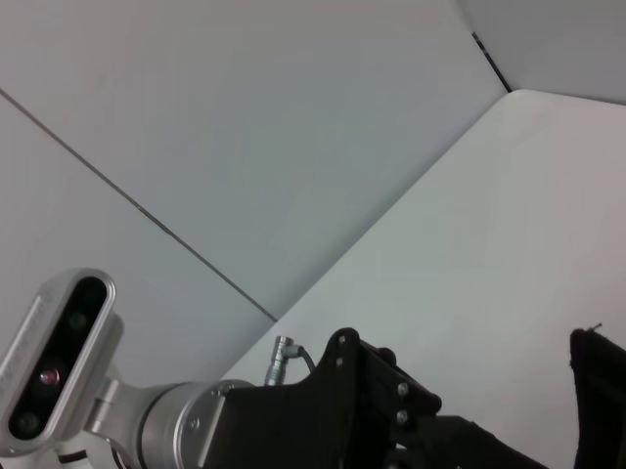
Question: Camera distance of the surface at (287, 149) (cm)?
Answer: 68.4 cm

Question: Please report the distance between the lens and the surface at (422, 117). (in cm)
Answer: 73.7 cm

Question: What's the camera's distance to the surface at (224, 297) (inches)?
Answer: 28.1 in

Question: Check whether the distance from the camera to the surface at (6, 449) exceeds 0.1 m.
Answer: yes

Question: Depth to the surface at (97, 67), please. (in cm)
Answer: 58.1 cm

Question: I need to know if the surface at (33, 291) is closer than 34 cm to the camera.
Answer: no

